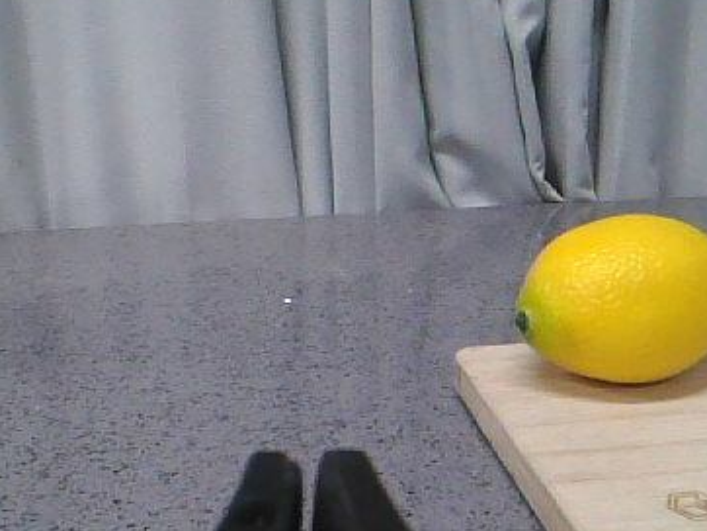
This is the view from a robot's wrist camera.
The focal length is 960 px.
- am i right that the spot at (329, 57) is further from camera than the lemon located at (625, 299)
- yes
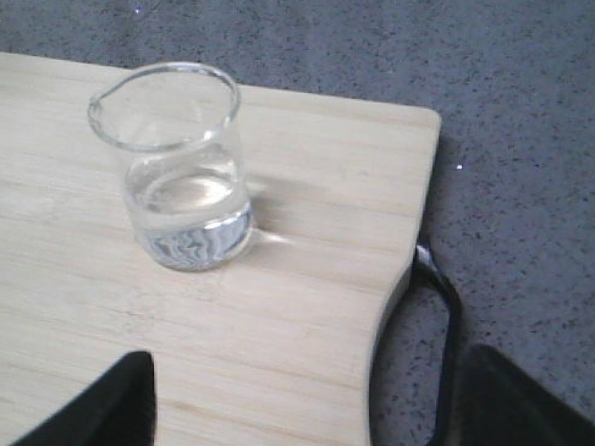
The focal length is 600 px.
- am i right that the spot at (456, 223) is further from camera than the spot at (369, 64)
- no
